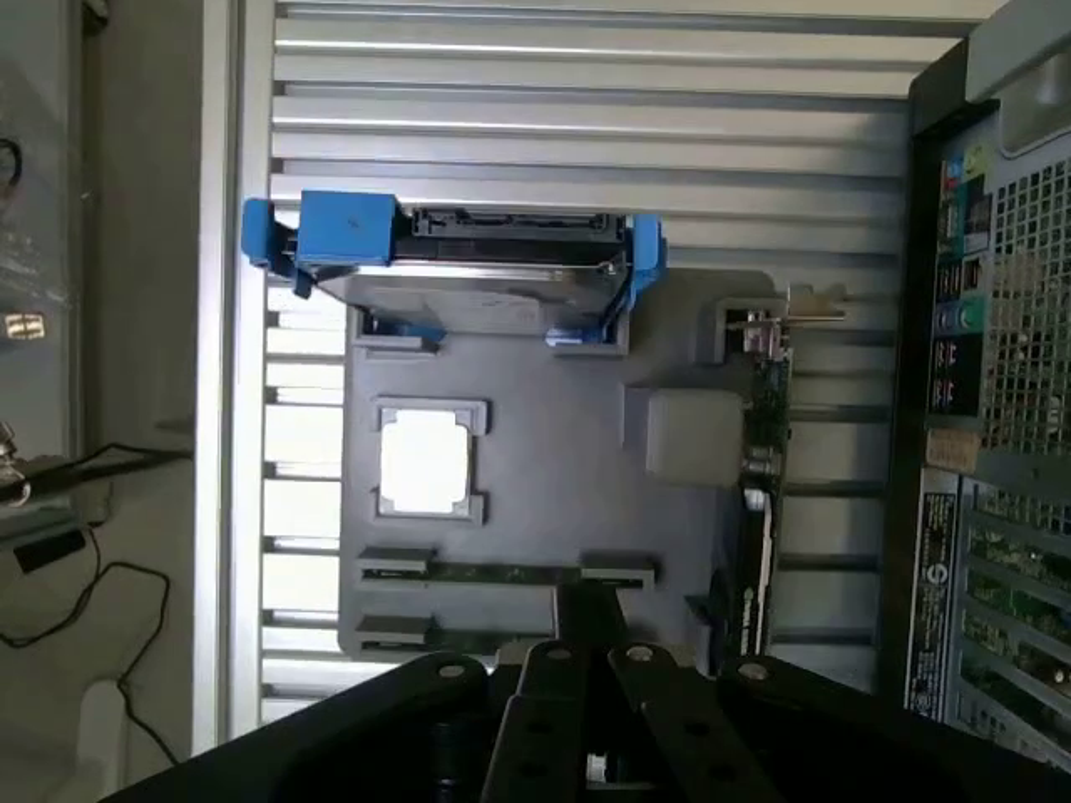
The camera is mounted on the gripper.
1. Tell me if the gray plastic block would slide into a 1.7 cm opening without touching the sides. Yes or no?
No.
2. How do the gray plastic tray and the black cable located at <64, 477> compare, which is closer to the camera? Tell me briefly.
the gray plastic tray
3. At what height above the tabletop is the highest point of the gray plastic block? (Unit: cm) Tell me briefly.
It reaches 13.9 cm.
